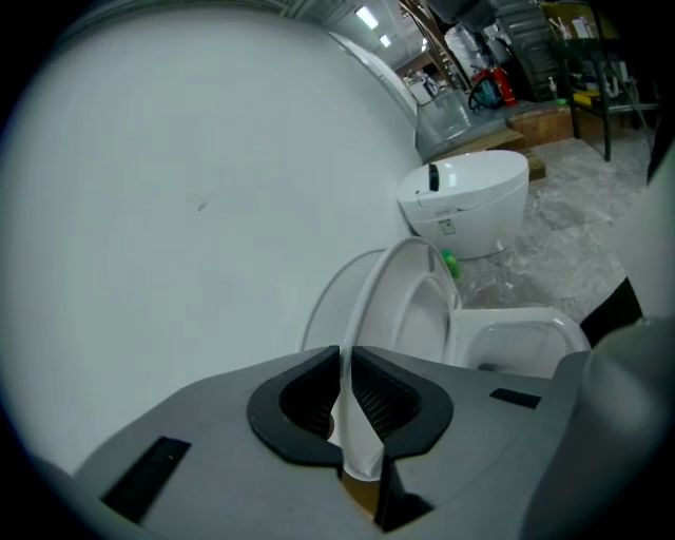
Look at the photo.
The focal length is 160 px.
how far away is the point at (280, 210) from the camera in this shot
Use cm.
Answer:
Maybe 37.0cm.
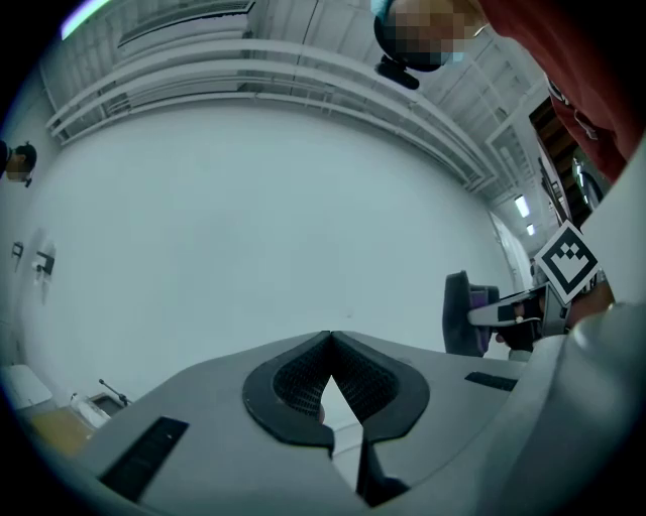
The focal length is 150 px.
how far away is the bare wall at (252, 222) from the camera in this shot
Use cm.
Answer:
Maybe 52.7cm.
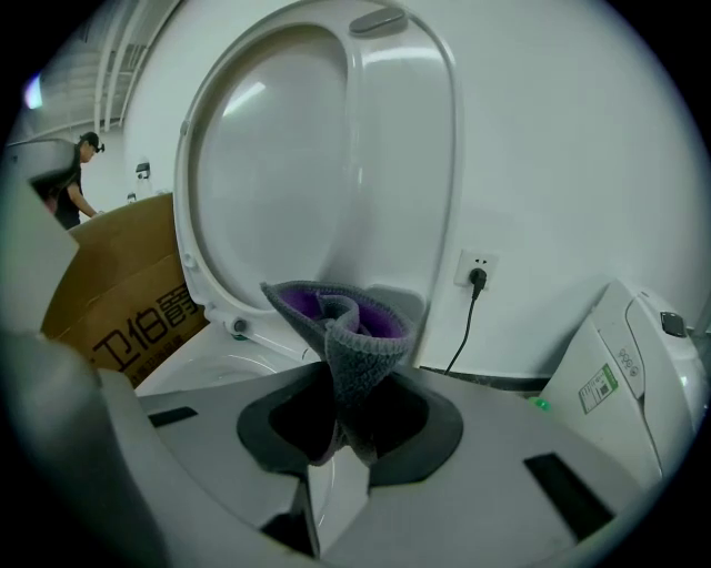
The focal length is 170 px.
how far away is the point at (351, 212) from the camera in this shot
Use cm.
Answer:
Maybe 11.2cm.
